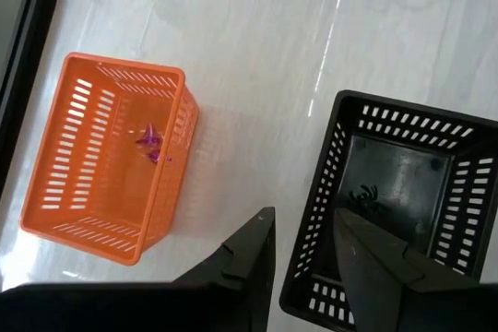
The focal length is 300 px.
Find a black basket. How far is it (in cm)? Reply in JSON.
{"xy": [414, 158], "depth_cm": 24.2}
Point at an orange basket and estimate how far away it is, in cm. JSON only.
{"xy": [102, 194], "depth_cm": 29.2}
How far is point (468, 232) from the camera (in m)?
0.197
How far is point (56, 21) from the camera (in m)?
0.328
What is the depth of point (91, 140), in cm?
28.1
